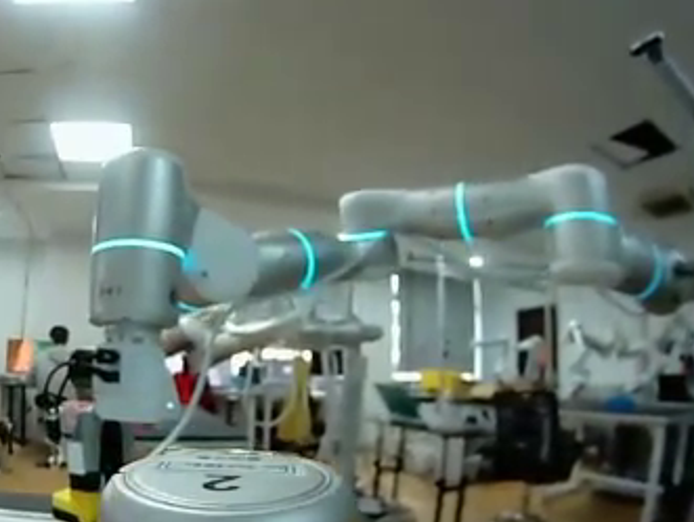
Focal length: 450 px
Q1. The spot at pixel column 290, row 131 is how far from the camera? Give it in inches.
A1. 123.3 inches

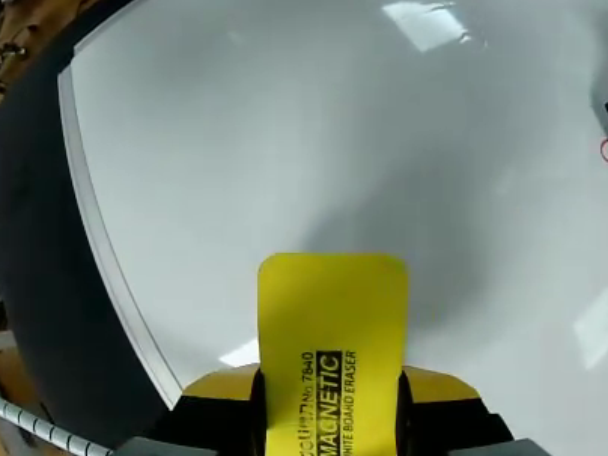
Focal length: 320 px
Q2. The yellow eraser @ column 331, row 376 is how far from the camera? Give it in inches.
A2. 3.4 inches

